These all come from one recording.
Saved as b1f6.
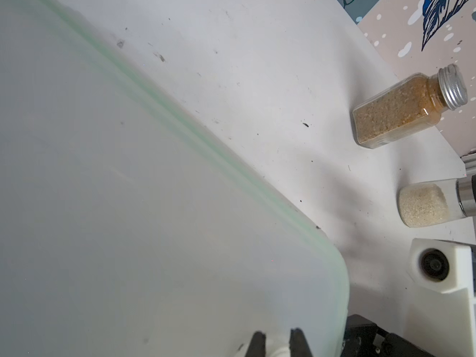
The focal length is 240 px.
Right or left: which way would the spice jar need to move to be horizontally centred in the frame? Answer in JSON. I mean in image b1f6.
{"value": "left"}

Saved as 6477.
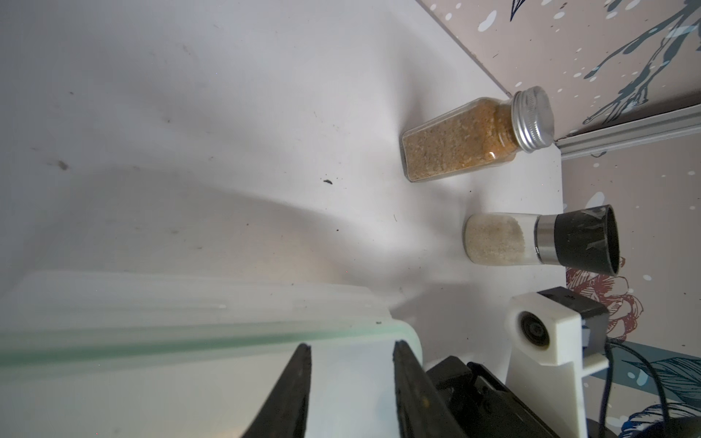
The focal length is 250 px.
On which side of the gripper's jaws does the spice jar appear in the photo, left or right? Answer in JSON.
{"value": "right"}

